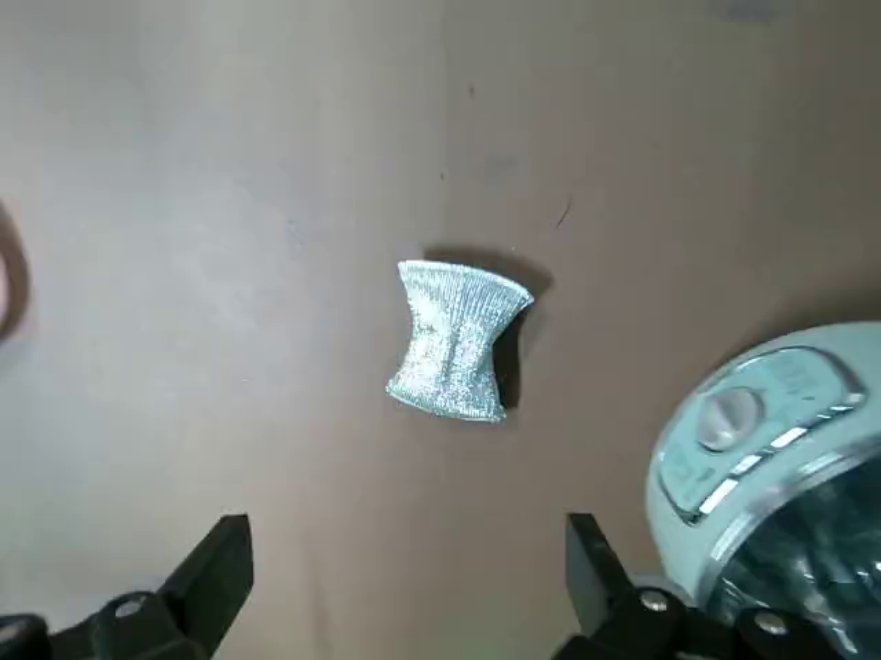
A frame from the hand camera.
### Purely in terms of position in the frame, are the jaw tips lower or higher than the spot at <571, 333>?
lower

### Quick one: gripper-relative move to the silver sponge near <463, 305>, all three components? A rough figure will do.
right: 2 centimetres, then up: 5 centimetres, then forward: 22 centimetres

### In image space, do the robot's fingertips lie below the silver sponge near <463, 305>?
yes

